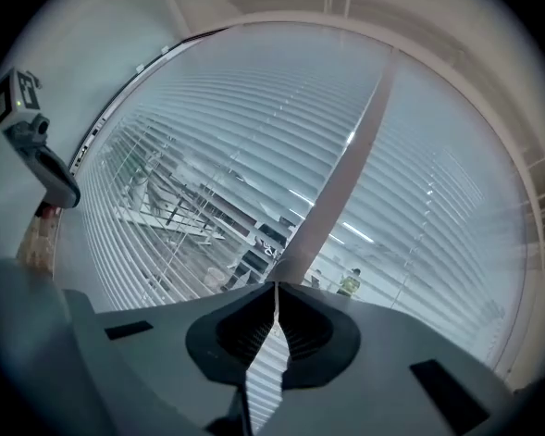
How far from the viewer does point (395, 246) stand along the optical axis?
14.3cm

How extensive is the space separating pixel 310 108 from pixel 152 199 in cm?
33.5

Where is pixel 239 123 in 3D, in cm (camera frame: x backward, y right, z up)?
(-21.8, -6.0, 17.0)

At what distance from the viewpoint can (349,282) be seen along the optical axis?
0.14m

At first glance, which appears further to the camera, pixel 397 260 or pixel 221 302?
pixel 397 260

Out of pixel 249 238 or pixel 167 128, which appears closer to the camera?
pixel 249 238

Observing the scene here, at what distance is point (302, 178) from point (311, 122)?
11.0cm

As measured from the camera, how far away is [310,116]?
204 mm

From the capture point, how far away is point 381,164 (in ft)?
0.55

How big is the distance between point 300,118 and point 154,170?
11.68 inches

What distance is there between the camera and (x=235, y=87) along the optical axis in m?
0.25

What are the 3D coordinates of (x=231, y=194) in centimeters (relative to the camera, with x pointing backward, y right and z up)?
(-19.1, -5.7, 3.2)

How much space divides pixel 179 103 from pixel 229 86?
0.473ft

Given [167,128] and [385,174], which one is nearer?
[385,174]

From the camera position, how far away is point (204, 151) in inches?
8.40

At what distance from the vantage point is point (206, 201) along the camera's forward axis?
19.7 centimetres

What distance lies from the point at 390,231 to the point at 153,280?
0.35m

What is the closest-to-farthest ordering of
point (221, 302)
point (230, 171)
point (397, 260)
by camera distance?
point (221, 302) → point (397, 260) → point (230, 171)

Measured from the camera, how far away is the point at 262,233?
0.17 metres

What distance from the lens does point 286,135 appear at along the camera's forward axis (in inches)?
7.86

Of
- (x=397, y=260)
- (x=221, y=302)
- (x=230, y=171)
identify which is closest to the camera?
(x=221, y=302)

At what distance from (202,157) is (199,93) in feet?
0.76

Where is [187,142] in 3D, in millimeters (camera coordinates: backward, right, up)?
(-224, -165, 145)
